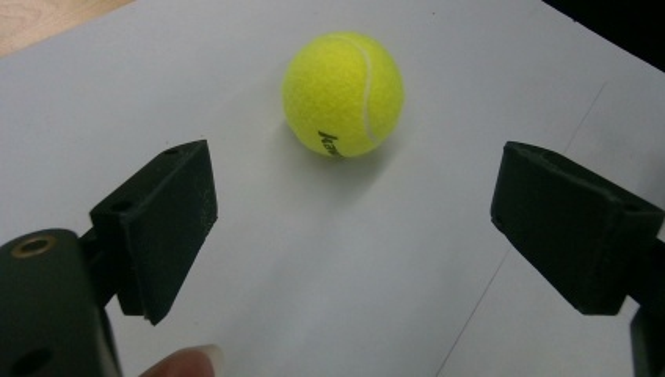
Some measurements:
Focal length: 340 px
<question>The fuzzy yellow tennis ball width? Round it. Answer in a sentence.</question>
<answer>The real-world width of the fuzzy yellow tennis ball is close to 6 cm.</answer>
